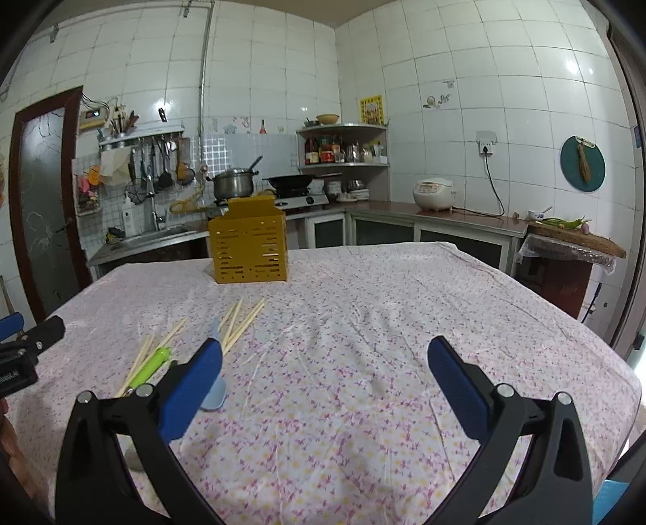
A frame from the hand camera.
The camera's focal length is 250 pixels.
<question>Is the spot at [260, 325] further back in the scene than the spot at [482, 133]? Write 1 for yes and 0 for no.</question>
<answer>0</answer>
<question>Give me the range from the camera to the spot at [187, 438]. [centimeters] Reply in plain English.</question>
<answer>The camera is 15.3 cm from the spot at [187, 438].</answer>
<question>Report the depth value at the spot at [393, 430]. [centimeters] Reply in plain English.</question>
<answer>I'd say 16.8 cm.</answer>
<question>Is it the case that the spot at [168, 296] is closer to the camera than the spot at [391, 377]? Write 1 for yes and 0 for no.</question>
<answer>0</answer>
